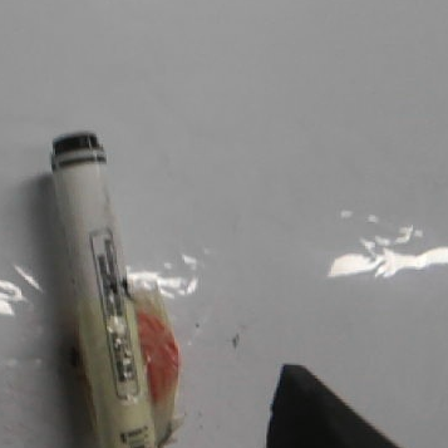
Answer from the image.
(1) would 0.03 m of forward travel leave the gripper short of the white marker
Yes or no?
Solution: yes
